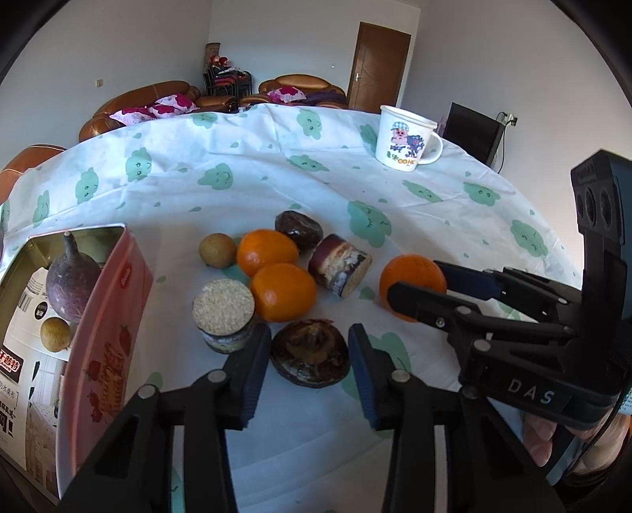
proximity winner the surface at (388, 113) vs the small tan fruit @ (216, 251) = The small tan fruit @ (216, 251)
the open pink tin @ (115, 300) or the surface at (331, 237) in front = The open pink tin @ (115, 300)
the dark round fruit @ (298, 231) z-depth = 0.173 meters
